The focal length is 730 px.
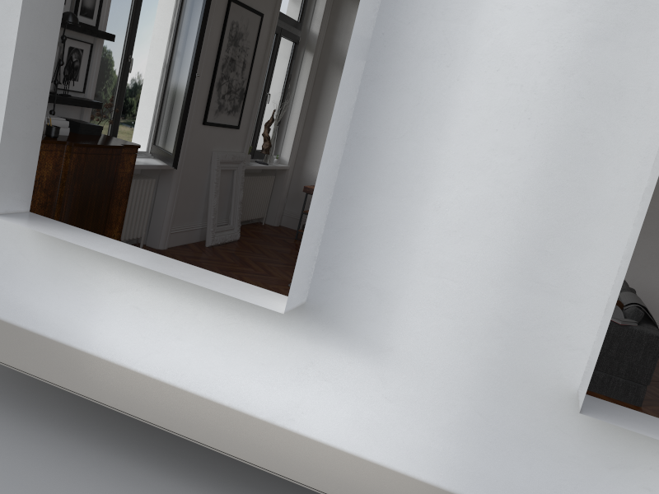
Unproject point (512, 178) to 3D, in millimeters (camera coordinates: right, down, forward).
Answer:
(786, -295, 3156)

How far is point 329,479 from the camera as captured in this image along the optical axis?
11.7 feet

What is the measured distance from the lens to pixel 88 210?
497 cm

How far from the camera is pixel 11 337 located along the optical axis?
13.3ft

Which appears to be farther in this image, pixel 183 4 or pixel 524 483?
pixel 183 4

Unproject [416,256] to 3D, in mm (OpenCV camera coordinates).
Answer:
(393, 43, 3315)

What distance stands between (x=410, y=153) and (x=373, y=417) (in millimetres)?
1249

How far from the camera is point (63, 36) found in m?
5.06

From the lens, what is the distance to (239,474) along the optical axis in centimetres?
431

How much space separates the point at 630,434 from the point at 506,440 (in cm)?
52

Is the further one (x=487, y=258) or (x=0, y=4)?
(x=0, y=4)

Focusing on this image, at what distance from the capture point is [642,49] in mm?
2959

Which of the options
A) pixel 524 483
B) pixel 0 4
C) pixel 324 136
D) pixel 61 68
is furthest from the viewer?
pixel 324 136

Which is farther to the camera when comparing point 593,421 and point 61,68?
point 61,68

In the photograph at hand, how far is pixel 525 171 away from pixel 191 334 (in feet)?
5.93

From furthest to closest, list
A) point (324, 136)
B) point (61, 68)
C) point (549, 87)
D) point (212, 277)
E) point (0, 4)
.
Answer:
point (324, 136)
point (61, 68)
point (0, 4)
point (212, 277)
point (549, 87)

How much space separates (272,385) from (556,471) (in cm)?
137

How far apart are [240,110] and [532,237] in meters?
5.81

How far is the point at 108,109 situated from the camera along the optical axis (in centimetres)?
626

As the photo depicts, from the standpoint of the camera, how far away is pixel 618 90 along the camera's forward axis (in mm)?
3000

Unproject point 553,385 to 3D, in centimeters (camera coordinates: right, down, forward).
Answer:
(98, 60, 319)

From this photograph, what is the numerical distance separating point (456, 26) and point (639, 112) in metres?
0.83

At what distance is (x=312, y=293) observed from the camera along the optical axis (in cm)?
348
